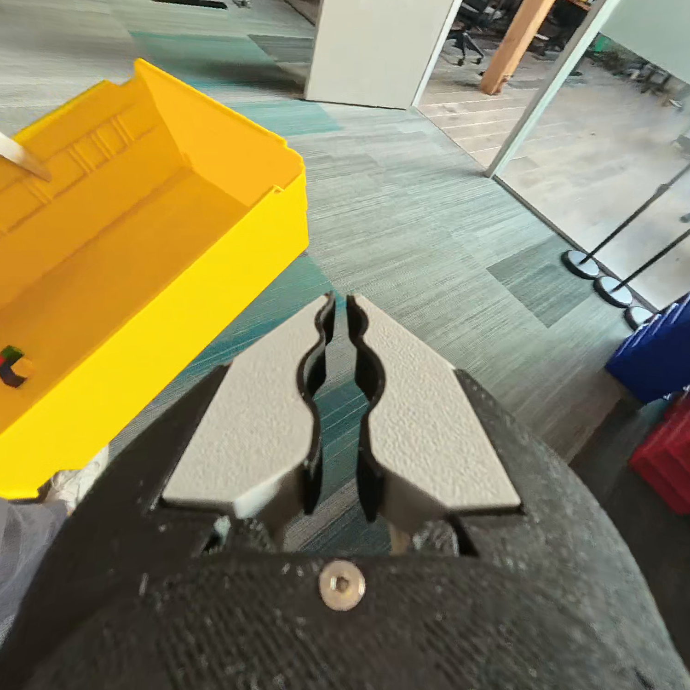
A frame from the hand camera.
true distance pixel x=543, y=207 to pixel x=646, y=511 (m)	2.0
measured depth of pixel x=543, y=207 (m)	2.6
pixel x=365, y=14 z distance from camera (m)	2.2
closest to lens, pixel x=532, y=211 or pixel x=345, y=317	pixel x=345, y=317
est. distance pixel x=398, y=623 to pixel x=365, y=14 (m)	3.0
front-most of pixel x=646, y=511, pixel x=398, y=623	pixel x=398, y=623
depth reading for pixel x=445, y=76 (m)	3.6
